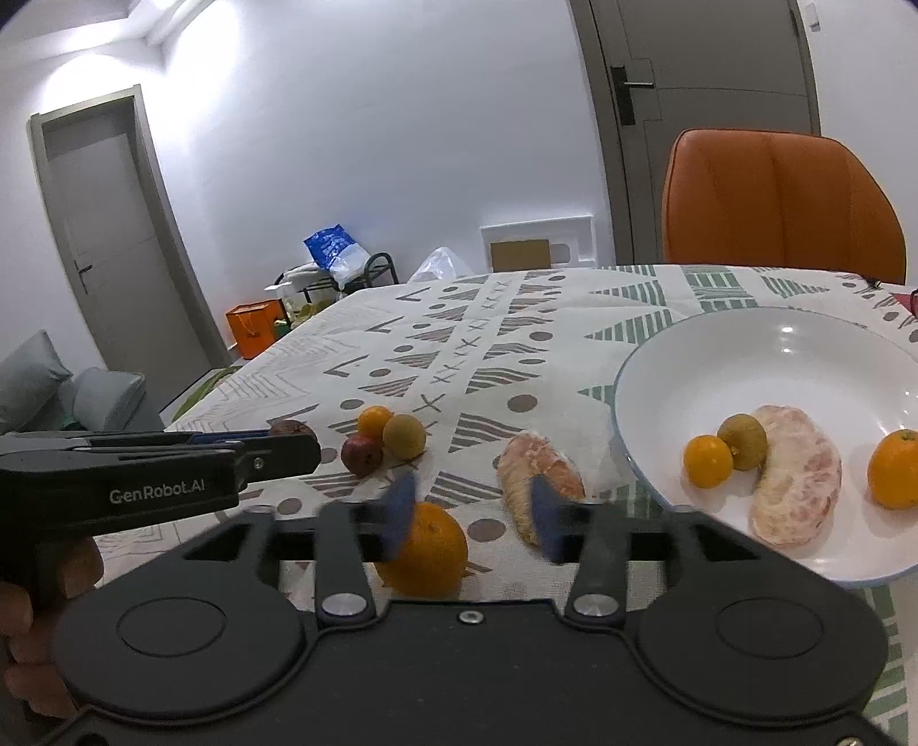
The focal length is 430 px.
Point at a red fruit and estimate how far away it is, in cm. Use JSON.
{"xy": [362, 453], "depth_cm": 24.2}
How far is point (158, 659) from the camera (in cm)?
3.5
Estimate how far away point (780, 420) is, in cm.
17.5
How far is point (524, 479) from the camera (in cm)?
20.0
